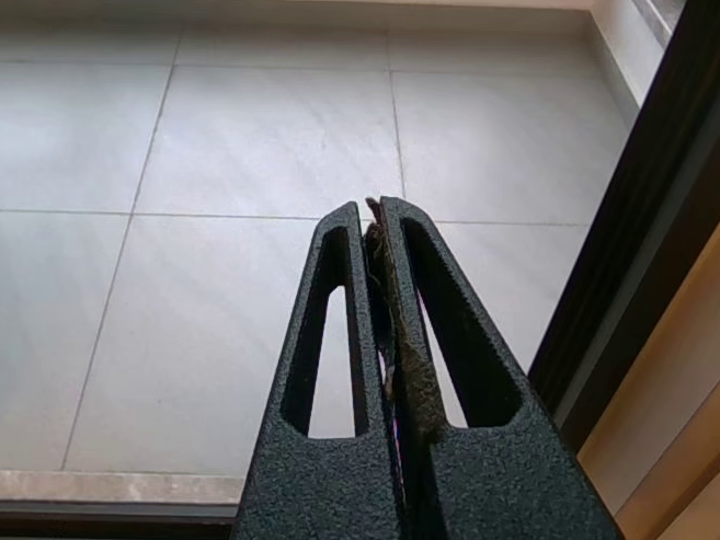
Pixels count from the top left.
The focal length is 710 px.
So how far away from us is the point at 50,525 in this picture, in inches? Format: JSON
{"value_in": 39.9}

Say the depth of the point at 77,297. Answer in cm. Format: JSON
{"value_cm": 134.0}

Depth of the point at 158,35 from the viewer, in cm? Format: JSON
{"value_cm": 197.0}

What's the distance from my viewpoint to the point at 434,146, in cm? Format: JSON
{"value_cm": 173.4}

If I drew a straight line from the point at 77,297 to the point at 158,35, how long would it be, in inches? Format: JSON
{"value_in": 38.1}

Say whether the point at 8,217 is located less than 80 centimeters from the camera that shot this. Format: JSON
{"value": false}

